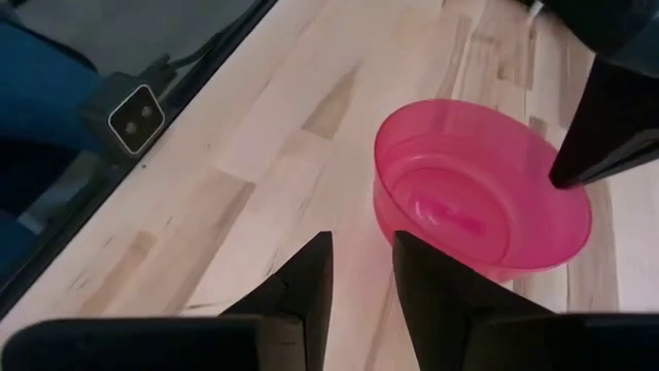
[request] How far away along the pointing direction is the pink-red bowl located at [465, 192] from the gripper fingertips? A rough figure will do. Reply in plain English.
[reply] The fingertips would come level with the pink-red bowl after a forward move of 106 millimetres.
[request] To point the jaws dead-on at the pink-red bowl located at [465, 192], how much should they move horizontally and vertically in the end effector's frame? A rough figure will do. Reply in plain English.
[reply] To line the gripper up with the pink-red bowl located at [465, 192] in its own frame, it should move 72 millimetres to the right and 23 millimetres down.
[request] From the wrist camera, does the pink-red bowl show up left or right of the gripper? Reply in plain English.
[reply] The side of the gripper that the pink-red bowl is on is the right.
